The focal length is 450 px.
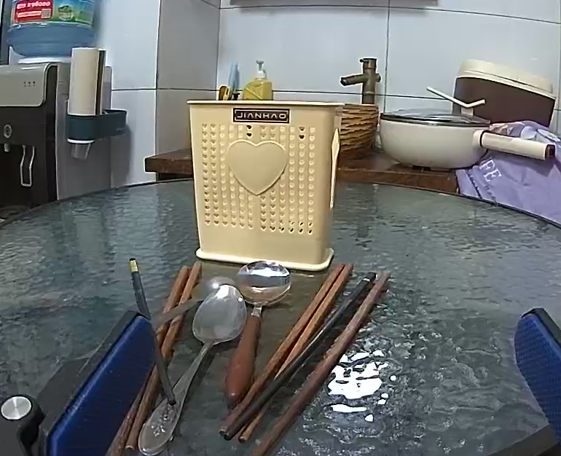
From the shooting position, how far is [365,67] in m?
1.294

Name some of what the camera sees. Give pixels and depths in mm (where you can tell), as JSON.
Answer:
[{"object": "cream utensil holder", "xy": [264, 185], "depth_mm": 412}, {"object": "round glass table", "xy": [516, 237]}]

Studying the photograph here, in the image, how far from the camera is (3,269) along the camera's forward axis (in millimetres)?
395

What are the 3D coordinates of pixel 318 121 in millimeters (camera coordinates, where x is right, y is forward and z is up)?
(33, 382, 93)

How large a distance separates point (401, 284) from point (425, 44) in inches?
46.06

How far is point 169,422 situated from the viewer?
0.711ft

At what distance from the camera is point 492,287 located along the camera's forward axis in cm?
38.1

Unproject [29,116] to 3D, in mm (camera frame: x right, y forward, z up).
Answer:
(-637, 975, 259)

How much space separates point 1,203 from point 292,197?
3.544 feet

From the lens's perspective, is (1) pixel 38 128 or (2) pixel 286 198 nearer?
(2) pixel 286 198

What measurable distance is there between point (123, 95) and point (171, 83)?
147mm

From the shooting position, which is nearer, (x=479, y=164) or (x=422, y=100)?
(x=479, y=164)

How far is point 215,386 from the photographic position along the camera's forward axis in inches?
9.93

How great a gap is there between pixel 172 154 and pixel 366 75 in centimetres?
62.7

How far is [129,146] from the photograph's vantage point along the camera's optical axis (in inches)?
48.61

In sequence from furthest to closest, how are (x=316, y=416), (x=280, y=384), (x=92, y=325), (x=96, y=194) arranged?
(x=96, y=194), (x=92, y=325), (x=280, y=384), (x=316, y=416)

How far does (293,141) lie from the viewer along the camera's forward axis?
1.289 feet

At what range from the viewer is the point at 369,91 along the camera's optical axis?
1.322 meters
